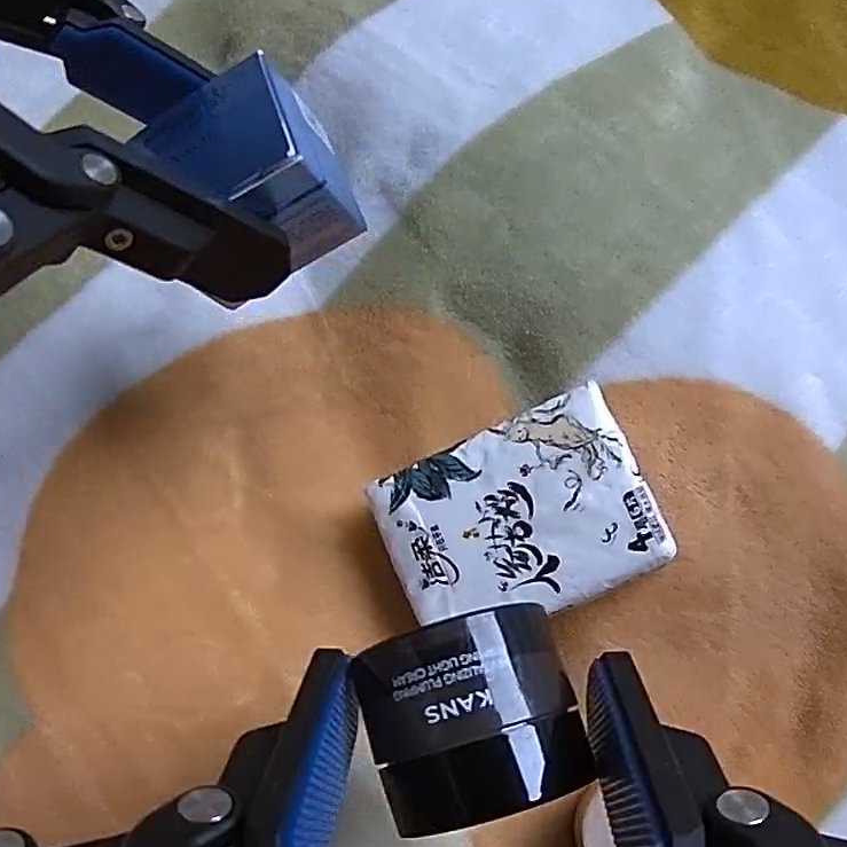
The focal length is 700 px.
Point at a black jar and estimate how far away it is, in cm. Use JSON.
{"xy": [469, 713], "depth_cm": 10.2}
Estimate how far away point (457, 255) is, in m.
0.192
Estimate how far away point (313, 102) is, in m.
0.201
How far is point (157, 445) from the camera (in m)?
0.188
